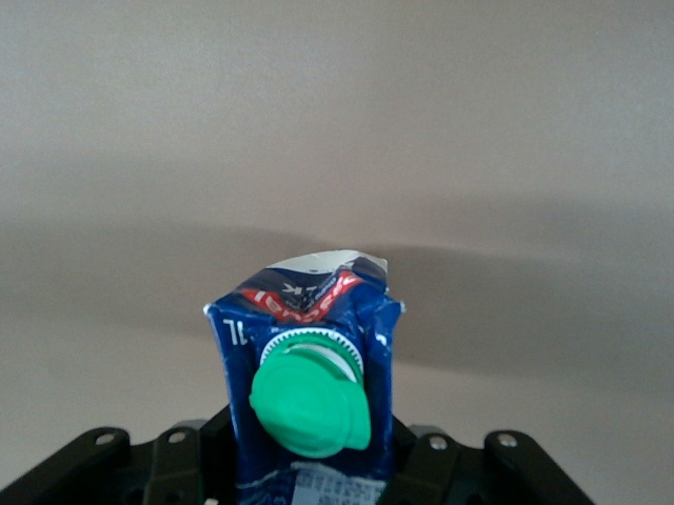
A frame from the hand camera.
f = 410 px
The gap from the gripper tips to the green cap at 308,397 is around 7 centimeters.
